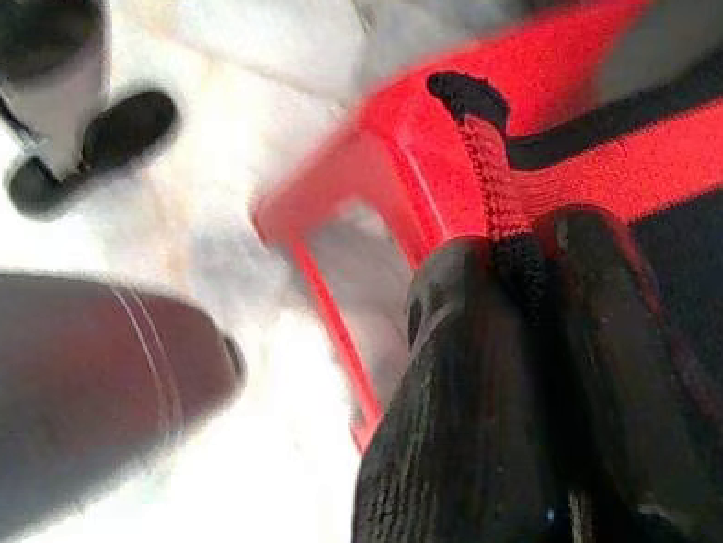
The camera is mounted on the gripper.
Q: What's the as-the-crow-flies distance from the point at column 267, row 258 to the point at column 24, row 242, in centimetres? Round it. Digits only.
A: 23
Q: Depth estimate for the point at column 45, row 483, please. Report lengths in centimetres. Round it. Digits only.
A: 23
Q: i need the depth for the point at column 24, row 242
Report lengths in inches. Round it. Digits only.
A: 29
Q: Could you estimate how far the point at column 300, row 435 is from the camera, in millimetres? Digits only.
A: 752
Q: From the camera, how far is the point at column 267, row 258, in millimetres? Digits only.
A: 759
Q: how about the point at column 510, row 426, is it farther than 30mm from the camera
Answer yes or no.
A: yes
